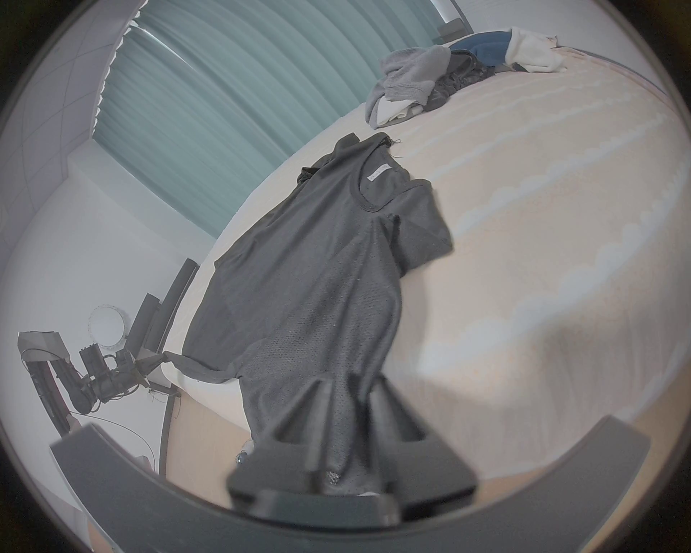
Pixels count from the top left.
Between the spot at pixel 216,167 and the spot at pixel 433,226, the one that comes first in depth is the spot at pixel 433,226.
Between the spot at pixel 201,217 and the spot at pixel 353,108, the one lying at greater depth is the spot at pixel 201,217.
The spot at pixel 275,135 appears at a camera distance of 131.9 cm.
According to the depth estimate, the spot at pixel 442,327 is 9.2 cm from the camera.
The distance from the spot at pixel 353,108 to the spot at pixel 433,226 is 162.5 cm.
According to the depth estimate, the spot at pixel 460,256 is 10.5 cm from the camera.
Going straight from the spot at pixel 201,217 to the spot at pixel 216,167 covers 87.4 cm.
